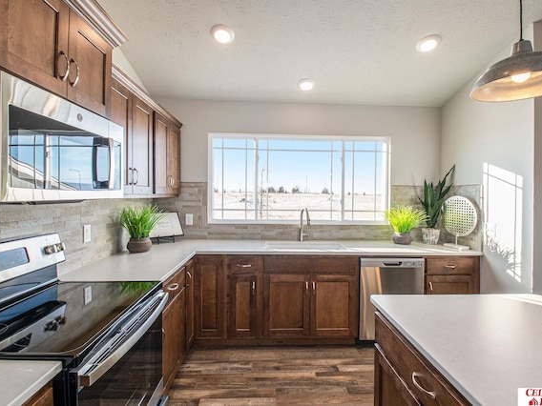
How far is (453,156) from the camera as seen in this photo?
2971 mm

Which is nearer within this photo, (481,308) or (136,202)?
(481,308)

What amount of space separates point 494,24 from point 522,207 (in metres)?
1.44

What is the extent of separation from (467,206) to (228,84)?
270 cm

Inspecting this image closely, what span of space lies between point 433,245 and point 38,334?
3237mm

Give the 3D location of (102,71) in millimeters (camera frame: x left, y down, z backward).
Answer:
(924, -728, -1551)

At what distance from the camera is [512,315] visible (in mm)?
1088

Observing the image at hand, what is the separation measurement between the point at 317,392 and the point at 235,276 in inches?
43.5

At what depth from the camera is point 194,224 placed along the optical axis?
10.4ft

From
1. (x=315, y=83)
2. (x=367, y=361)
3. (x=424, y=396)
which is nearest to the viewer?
(x=424, y=396)

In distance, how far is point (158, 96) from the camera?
311 cm

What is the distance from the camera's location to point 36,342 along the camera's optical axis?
97cm

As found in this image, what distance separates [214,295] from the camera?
2518mm

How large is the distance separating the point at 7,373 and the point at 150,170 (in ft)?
5.98

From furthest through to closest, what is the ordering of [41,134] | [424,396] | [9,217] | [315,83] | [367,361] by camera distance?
[315,83] → [367,361] → [9,217] → [41,134] → [424,396]

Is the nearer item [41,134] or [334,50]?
[41,134]

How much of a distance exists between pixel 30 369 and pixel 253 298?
1.84 m

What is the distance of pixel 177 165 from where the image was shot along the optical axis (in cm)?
311

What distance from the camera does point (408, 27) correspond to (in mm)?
2109

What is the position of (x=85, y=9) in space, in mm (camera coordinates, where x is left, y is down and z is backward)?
(883, -926, -1347)

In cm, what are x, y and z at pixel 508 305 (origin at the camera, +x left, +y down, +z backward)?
(-107, 46, -120)

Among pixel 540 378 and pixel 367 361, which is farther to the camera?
pixel 367 361

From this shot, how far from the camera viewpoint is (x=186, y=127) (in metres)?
3.16
